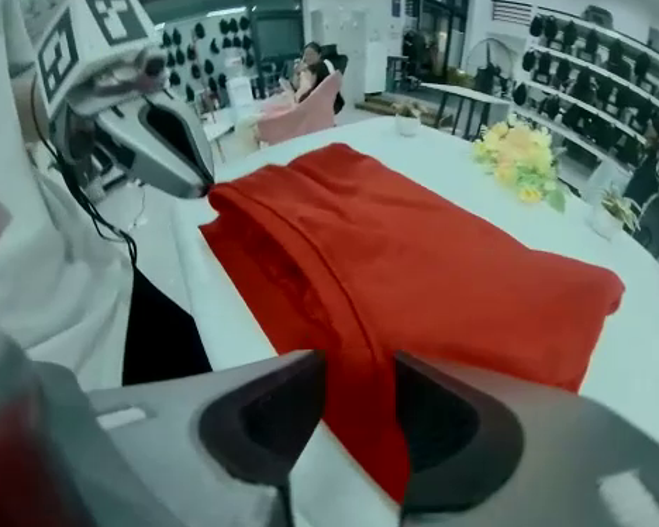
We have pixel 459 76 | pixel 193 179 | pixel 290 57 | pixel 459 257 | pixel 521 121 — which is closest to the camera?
pixel 193 179

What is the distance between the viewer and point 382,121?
494mm

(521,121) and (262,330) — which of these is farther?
(521,121)

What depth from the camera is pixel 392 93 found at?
3.58 meters

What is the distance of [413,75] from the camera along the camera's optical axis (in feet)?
12.67

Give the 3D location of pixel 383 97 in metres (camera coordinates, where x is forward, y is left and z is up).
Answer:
(3.384, -0.983, 3.252)

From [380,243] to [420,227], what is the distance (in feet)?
0.15

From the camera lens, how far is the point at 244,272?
204 mm

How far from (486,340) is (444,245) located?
10.2 cm

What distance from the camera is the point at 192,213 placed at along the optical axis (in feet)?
0.98

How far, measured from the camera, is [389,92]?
12.031 feet

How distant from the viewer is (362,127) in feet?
1.54

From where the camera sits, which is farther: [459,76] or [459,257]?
[459,76]

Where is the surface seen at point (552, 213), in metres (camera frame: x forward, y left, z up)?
(0.224, -0.352, 0.075)

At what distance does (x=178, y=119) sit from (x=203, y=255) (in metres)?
0.14

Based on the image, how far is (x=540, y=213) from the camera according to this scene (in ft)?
0.74

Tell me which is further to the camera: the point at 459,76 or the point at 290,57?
the point at 459,76

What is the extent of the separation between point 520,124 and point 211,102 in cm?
428.1

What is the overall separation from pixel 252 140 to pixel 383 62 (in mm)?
3648

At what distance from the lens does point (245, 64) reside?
2671 millimetres

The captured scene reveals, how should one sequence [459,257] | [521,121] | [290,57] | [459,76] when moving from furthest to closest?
[459,76]
[290,57]
[521,121]
[459,257]

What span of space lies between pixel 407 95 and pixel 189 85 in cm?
410.2

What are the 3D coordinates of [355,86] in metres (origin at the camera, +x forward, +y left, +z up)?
(3.258, -0.402, 3.349)
